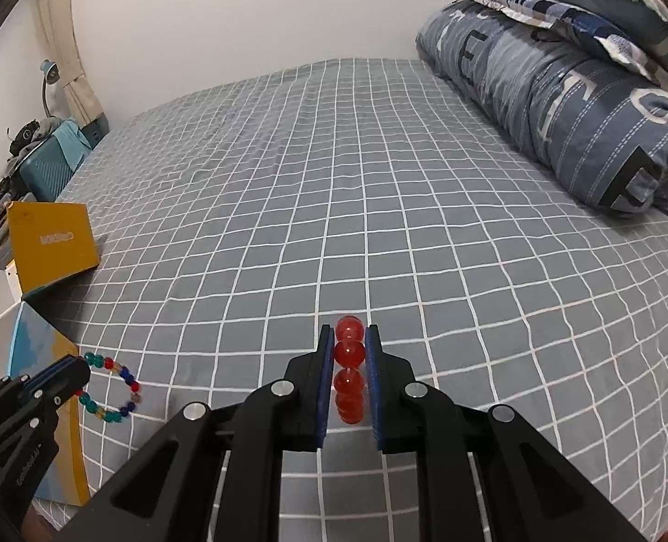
So how far away from us is the point at <159, 419> in this picture? No need to be exact. Approx. 209 millimeters
I want to know how far the point at <436, 194> is from the camera. No need to be exact. Approx. 372 millimeters
Find which of the point at <467, 192> and the point at <502, 365> lies farther from the camera. The point at <467, 192>
Compute the depth of the point at <326, 377> in camera coordinates. No need to be exact. Approx. 85 millimeters
The point at <387, 55> and the point at <171, 245>: which one is nearer to the camera? The point at <171, 245>
